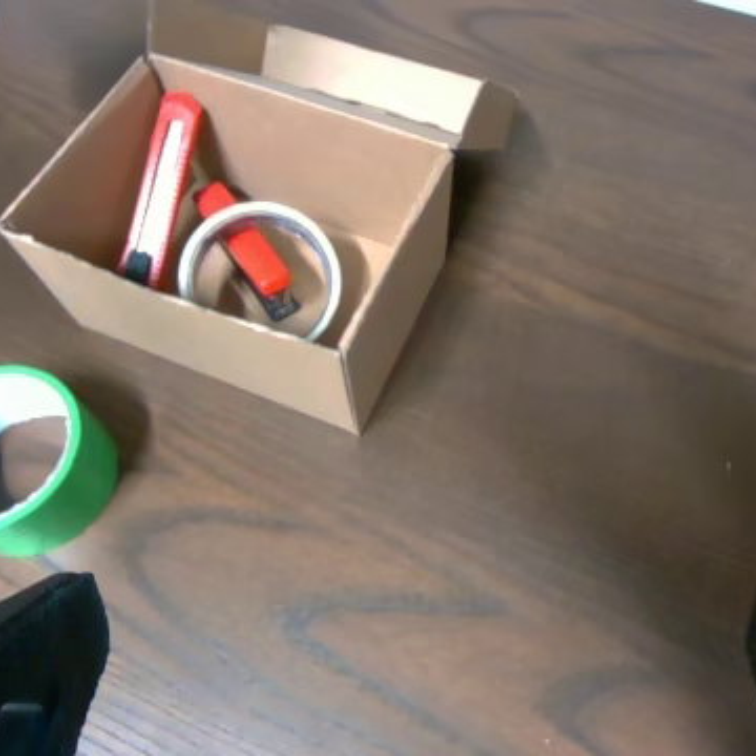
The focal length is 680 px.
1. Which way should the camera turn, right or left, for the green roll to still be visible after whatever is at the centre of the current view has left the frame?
Left.
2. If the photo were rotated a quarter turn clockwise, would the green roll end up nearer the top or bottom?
Top.
